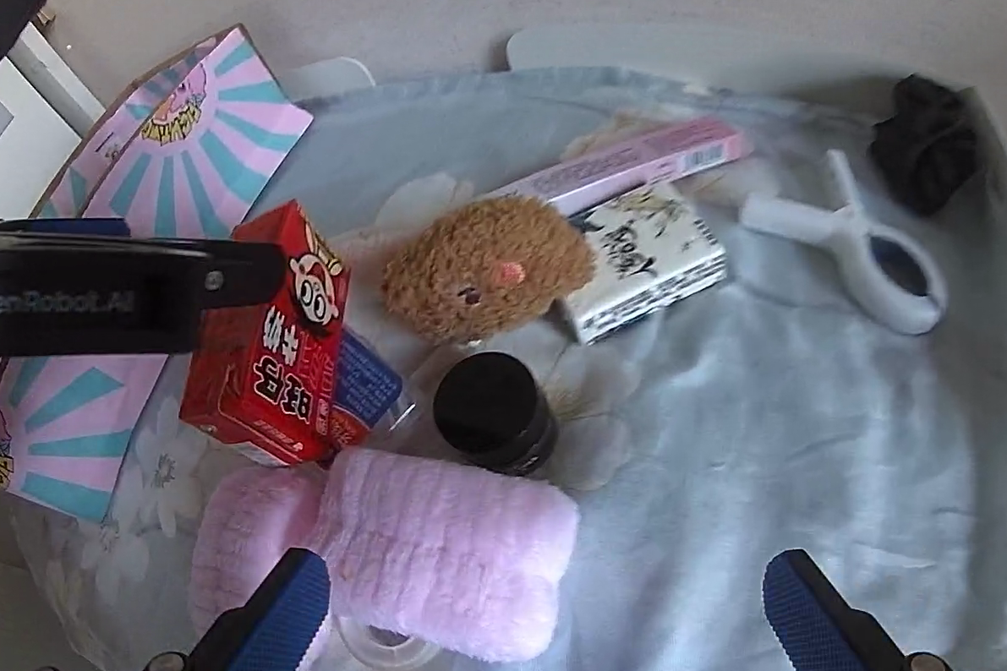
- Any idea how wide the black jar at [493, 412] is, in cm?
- 4.3 cm.
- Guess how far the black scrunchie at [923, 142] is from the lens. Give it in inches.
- 6.2 in.
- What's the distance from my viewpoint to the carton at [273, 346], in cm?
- 14.6 cm.
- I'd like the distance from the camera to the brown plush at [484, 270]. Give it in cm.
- 15.1 cm.
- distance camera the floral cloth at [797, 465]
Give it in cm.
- 15.9 cm.
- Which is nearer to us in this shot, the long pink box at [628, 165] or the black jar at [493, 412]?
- The black jar.
